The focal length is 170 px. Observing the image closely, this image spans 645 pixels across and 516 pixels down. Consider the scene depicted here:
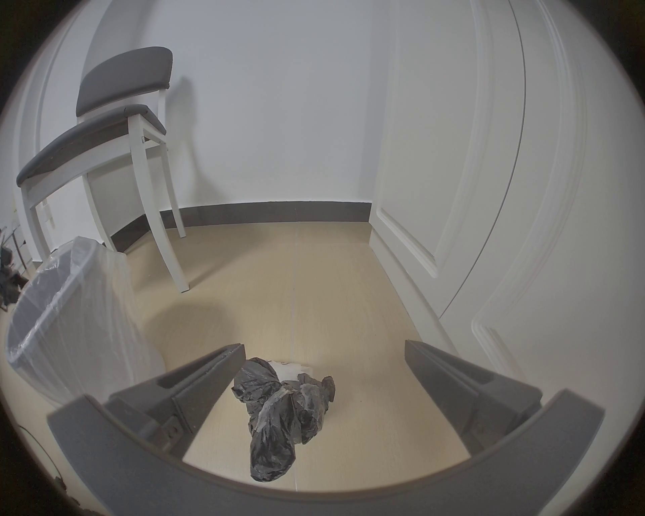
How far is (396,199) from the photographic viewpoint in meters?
0.38

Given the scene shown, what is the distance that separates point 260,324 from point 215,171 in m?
0.64

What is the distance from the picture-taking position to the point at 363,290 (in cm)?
43.2

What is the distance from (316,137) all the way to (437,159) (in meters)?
0.50

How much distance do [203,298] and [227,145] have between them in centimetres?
56.7

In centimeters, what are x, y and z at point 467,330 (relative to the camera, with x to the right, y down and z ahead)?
(19.9, 9.8, 18.6)

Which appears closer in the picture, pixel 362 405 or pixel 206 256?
pixel 362 405

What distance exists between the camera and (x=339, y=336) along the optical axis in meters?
0.32

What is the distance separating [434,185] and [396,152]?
16.7 centimetres

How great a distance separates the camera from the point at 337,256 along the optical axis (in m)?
0.55

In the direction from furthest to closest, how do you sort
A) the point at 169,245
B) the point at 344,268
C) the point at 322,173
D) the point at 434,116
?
the point at 322,173
the point at 344,268
the point at 169,245
the point at 434,116

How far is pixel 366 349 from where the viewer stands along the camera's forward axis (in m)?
0.30

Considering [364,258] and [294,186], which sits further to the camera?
[294,186]

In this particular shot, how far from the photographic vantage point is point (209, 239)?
606 mm

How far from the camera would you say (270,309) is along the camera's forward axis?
366 millimetres

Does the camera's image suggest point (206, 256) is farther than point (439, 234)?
Yes

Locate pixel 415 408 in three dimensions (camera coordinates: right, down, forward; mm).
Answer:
(149, 240, 204)

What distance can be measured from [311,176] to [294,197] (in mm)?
110

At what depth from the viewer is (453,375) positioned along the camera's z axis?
0.05 meters

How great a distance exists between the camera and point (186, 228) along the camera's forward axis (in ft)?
2.23

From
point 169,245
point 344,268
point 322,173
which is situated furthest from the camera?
point 322,173

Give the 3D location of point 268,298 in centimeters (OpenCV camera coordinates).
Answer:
(-12.7, 9.2, 39.2)

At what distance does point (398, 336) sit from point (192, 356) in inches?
16.01
